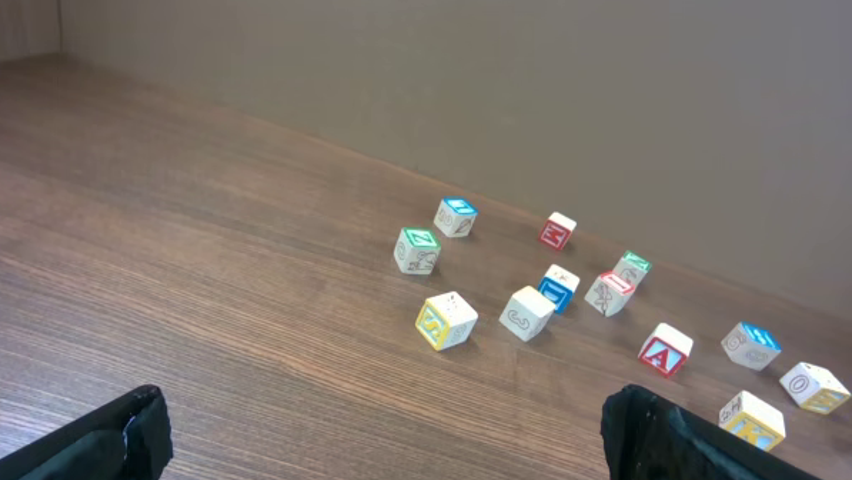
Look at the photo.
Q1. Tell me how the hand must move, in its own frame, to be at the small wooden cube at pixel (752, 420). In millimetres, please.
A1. Right 265 mm / down 195 mm / forward 179 mm

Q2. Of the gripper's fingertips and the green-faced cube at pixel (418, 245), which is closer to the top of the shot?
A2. The green-faced cube at pixel (418, 245)

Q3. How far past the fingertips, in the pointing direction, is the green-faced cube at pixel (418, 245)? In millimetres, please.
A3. Approx. 292 mm

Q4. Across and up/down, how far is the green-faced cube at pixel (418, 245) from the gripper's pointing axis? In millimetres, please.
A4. Right 19 mm / down 105 mm

